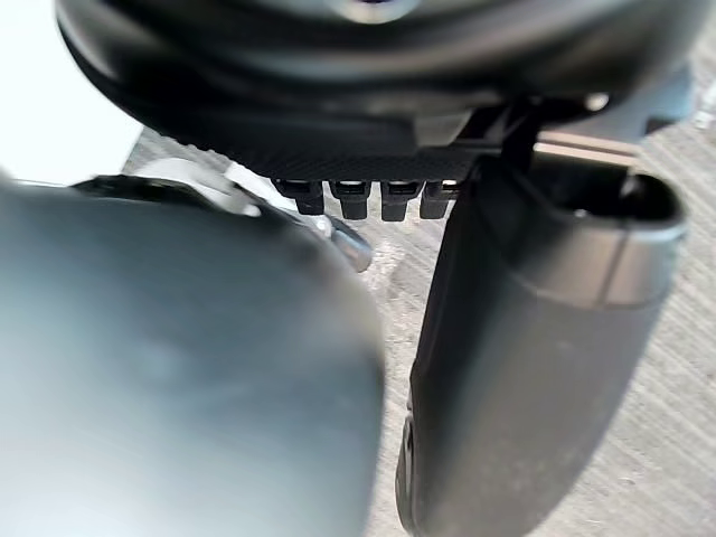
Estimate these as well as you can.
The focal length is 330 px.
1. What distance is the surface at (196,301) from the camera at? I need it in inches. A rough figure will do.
3
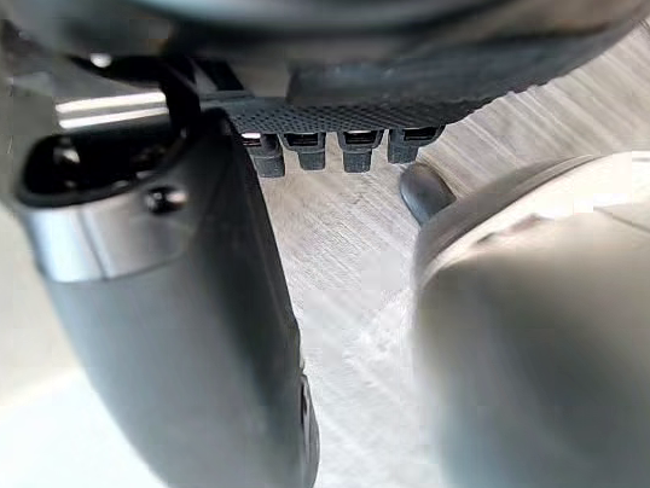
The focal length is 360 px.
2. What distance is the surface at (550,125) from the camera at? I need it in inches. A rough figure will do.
22
